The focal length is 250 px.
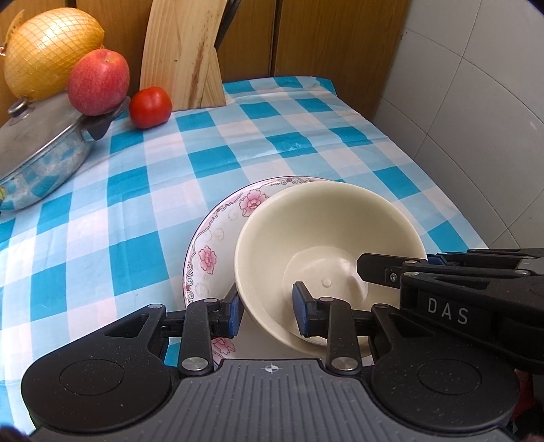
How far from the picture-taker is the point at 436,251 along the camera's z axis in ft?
0.847

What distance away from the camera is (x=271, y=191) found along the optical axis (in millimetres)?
215

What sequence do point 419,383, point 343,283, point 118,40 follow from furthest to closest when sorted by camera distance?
point 118,40, point 343,283, point 419,383

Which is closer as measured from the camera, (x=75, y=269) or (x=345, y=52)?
(x=75, y=269)

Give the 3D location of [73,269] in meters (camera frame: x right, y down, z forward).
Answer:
(-0.202, 0.040, 0.200)

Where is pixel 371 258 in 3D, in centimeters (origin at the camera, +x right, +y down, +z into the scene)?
(6.0, 1.7, 14.5)

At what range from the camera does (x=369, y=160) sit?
350 mm

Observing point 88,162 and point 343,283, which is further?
point 88,162

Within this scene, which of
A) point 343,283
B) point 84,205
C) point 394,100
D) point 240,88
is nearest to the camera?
point 343,283

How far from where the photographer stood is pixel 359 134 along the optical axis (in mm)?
393

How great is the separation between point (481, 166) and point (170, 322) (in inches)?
26.63

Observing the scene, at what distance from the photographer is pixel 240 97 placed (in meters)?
0.436

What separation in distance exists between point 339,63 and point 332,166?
0.397m

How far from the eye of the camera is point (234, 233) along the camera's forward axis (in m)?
0.194

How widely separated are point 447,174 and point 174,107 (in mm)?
664

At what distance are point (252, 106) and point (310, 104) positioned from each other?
115mm

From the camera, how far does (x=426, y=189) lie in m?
0.328

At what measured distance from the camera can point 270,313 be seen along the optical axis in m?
0.146

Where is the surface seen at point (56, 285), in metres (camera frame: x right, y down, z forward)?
(-0.219, 0.055, 0.186)

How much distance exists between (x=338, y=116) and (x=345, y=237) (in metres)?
0.335

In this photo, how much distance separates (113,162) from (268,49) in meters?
0.390

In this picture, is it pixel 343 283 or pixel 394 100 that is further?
pixel 394 100

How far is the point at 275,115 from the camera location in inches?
15.73
